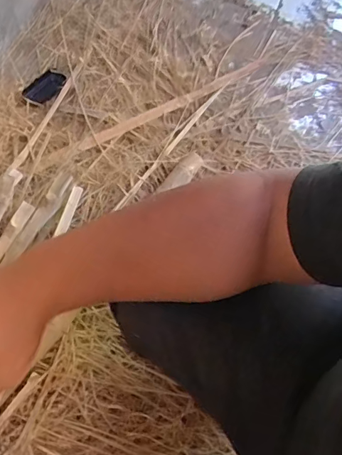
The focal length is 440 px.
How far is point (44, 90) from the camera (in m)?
1.004
